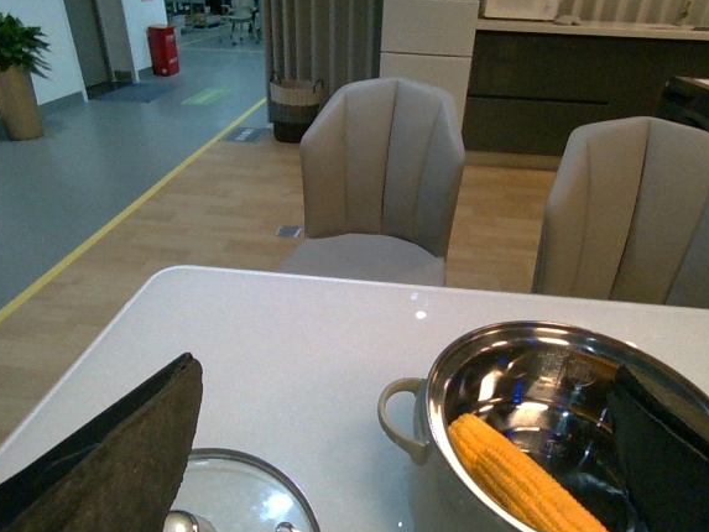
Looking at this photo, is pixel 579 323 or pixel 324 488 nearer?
pixel 324 488

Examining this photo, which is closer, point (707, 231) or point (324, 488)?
point (324, 488)

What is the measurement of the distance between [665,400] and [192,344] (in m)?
0.650

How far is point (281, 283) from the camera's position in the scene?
2.637 ft

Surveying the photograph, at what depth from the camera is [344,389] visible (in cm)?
60.3

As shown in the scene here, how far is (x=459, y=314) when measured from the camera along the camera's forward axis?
74.3 cm

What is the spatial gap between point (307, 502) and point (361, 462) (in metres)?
0.079

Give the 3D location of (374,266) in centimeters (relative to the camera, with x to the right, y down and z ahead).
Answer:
(5.7, 0.2, 143.0)

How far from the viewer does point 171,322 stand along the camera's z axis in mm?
709

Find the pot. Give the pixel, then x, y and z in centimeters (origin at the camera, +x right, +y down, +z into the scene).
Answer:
(439, 512), at (6.4, 18.4, 36.3)

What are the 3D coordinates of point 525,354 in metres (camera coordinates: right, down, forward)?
(0.161, 0.084, 0.464)

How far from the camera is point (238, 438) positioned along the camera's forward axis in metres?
0.534

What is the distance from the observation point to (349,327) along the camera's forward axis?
71.4 centimetres

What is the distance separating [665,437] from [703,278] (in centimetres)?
130.0

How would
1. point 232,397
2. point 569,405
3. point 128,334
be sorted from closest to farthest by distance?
point 569,405
point 232,397
point 128,334

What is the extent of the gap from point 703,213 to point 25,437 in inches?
51.51

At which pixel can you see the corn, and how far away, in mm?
(526,485), 339 mm

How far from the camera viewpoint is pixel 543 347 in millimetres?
465

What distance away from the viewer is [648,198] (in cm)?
111.5
